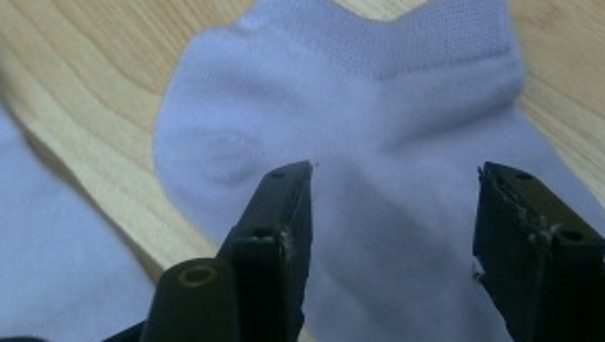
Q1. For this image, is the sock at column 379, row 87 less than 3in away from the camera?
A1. No.

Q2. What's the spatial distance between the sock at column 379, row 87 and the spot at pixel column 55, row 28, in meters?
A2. 0.096m.

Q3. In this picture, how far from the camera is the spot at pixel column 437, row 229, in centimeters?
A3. 11.8cm.

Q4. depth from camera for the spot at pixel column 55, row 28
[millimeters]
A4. 142mm.

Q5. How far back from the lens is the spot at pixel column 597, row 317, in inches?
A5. 2.5in.

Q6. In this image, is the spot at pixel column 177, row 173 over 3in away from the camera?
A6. Yes.

